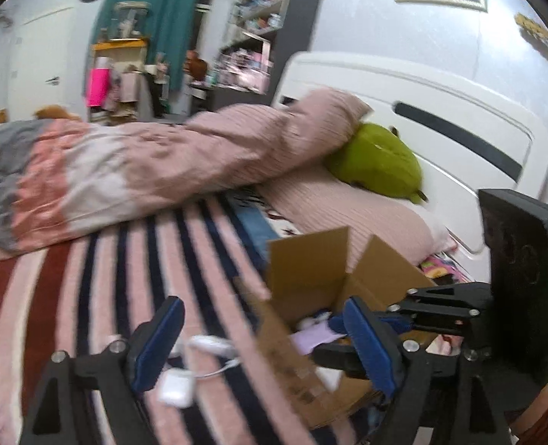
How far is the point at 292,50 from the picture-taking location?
125.3 centimetres

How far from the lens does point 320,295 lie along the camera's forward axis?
32.2 cm

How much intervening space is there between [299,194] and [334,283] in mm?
343

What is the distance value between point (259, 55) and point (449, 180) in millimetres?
1793

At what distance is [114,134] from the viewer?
1.654 ft

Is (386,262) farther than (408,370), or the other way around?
(386,262)

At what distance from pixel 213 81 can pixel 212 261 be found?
1588 millimetres

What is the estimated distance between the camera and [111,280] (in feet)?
1.084

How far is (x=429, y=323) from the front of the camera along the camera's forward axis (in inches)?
5.37

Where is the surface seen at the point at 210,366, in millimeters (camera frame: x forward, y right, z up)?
(263, -84, -192)

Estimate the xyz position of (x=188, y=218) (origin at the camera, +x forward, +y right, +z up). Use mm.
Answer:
(541, -205, 11)

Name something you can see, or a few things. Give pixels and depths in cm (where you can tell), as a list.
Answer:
- striped sheet [86,282]: 30.5 cm
- white cable [210,349]
- pink pillow [346,221]
- green plush toy [378,167]: 63.5 cm
- big rumpled blanket [113,175]: 42.4 cm
- small white charger block [177,387]: 21.3 cm

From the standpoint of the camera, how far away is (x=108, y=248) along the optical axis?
389 millimetres

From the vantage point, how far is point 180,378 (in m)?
0.224

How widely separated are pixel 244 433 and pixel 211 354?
122 mm

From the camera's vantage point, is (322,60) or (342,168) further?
(322,60)

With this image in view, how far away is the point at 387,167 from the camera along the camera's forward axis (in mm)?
623

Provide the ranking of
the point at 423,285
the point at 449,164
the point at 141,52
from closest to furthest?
the point at 423,285 → the point at 449,164 → the point at 141,52
